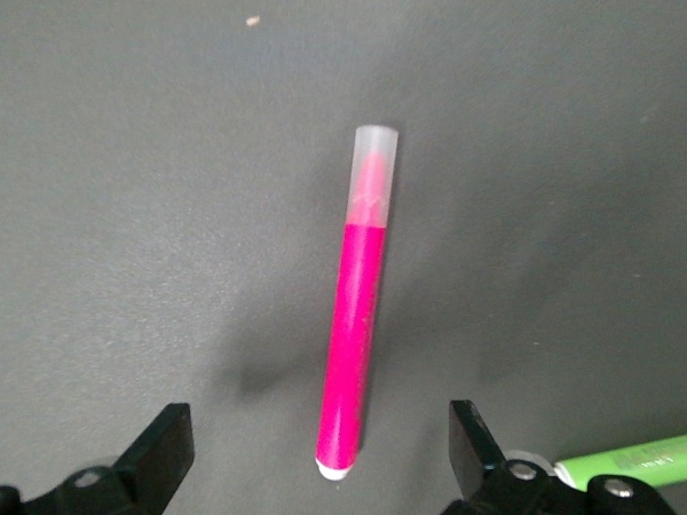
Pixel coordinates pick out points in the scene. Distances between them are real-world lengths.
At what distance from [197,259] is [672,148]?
0.19 metres

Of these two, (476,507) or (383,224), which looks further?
(383,224)

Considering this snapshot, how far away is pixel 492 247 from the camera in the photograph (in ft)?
0.57

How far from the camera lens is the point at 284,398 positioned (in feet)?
0.58

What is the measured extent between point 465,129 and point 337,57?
56 mm

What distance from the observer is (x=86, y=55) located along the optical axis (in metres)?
0.17

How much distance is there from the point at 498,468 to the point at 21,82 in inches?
8.04

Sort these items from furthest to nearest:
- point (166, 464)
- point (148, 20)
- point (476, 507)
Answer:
1. point (148, 20)
2. point (166, 464)
3. point (476, 507)

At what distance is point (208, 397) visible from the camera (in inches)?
6.95

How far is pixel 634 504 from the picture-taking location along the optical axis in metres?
0.09

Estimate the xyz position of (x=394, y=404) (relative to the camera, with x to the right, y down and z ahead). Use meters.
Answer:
(0.021, 0.060, 0.179)

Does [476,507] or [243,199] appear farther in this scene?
[243,199]

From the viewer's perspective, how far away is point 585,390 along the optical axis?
0.589 ft

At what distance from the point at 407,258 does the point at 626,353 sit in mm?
100

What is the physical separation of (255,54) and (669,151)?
0.17m

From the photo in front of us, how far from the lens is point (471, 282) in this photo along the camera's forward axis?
17.5cm

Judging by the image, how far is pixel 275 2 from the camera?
166 millimetres

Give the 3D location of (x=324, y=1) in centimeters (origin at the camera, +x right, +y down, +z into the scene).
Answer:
(-0.7, -9.6, 16.6)

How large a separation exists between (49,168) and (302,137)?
9.6cm

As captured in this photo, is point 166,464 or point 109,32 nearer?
point 166,464

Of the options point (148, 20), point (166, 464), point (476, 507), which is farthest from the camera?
point (148, 20)

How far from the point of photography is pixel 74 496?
9.9 cm

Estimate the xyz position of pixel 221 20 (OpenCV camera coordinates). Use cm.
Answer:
(-4.5, -8.8, 16.6)
